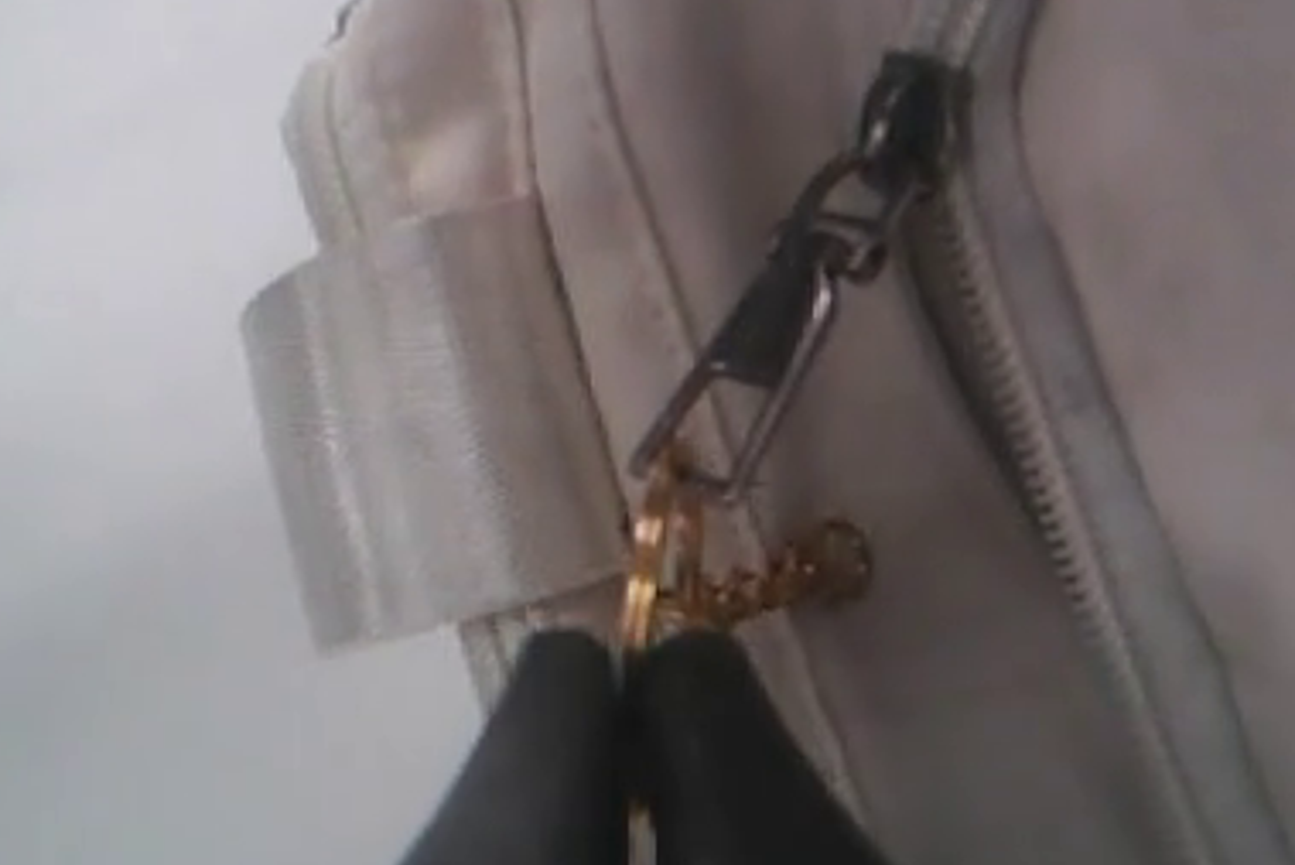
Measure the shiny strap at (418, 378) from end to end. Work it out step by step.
Real size ~ 3.9 cm
Endpoints: (382, 230), (478, 615)
Size in pixels = sqrt((478 - 382)**2 + (615 - 230)**2) = 397 px
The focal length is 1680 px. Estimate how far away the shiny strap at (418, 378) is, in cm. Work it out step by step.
Depth = focal length * real size / size in pixels = 1680 * 3.9 / 397 = 16.5 cm
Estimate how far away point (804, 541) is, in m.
0.18
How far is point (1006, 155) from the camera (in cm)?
17.6
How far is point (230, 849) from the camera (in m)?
0.30
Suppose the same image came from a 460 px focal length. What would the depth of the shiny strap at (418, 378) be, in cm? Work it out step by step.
Depth = focal length * real size / size in pixels = 460 * 3.9 / 397 = 4.5 cm
